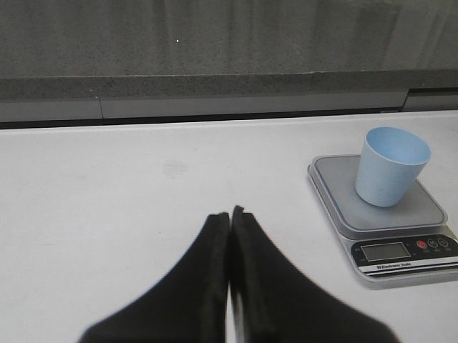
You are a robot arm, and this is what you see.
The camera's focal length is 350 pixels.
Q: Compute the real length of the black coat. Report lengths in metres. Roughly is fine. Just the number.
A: Black coat not found.
